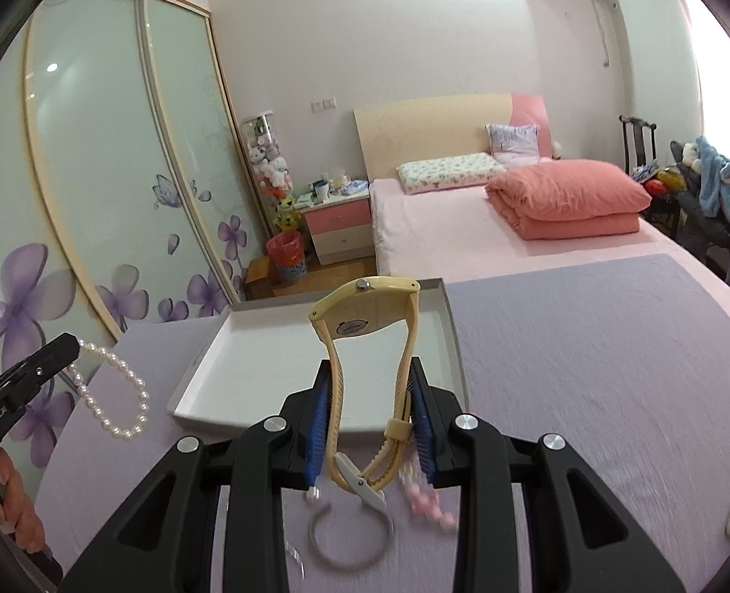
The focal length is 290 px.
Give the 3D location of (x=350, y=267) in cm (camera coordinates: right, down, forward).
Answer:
(-10.0, -19.5, 198.5)

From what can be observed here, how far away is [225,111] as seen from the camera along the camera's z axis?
5.397ft

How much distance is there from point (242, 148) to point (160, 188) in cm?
100.3

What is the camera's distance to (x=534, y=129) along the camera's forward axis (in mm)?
1649

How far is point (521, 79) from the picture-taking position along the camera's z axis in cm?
153.9

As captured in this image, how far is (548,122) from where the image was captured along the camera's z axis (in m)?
1.642

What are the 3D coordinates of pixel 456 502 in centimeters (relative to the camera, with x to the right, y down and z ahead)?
(6.9, 15.8, 17.7)

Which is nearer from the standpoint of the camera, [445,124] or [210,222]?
[210,222]

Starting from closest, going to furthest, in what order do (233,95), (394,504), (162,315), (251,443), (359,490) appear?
(251,443) → (359,490) → (394,504) → (162,315) → (233,95)

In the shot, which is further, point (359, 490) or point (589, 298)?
point (589, 298)

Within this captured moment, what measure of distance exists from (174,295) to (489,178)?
5.949 ft

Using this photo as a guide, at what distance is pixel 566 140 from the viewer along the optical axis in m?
1.763

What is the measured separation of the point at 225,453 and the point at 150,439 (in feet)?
1.107

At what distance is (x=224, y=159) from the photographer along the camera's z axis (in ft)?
5.450

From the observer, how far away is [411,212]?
1.430 m

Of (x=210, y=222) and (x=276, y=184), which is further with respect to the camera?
(x=276, y=184)

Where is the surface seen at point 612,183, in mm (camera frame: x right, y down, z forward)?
(1024, -466, 825)

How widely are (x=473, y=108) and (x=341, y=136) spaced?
98.0 cm

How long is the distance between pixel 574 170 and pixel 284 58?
1.957 meters

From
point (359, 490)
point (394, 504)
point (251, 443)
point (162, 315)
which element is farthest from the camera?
point (162, 315)

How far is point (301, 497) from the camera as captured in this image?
0.204 metres

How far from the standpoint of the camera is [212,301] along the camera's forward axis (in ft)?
4.766

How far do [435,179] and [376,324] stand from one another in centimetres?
165.7
